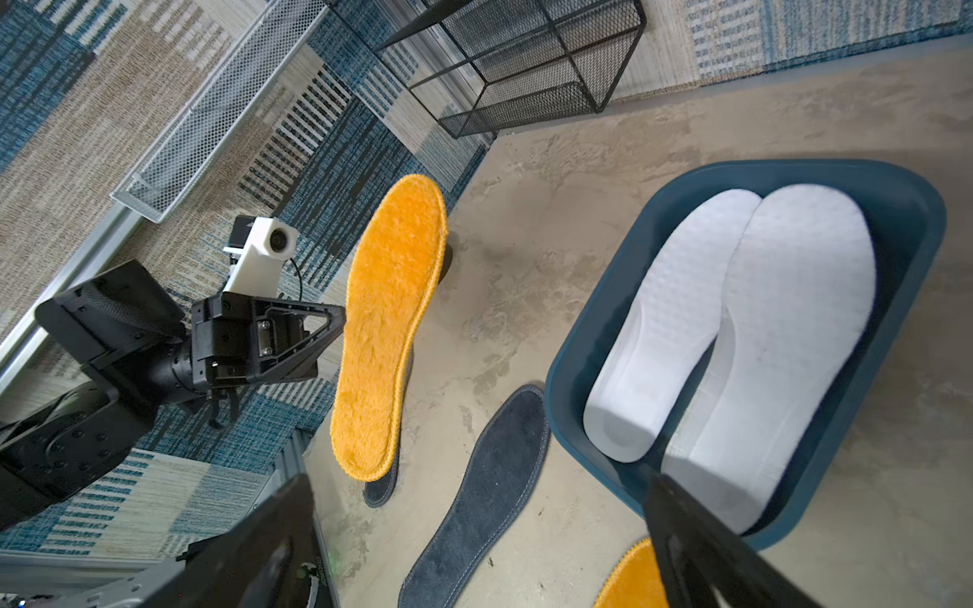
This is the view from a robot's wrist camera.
What left-right shift would put the TCP in line with the felty grey insole @ (498, 484) (cm)? -> right: 1.6
What's the along-axis gap between the gripper tips and the felty grey insole @ (498, 484) (cm)? Number only. -> 16.7
